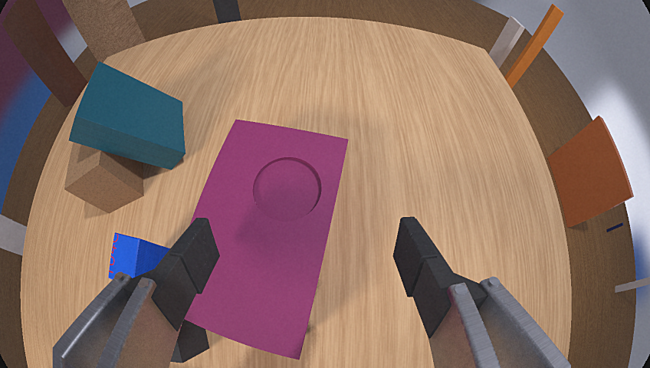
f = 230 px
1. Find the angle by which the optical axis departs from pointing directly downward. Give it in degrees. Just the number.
24
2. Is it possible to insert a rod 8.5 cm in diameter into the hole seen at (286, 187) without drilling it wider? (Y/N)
N
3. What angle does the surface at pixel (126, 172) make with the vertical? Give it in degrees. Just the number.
0
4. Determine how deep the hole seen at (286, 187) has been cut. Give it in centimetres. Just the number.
0.3
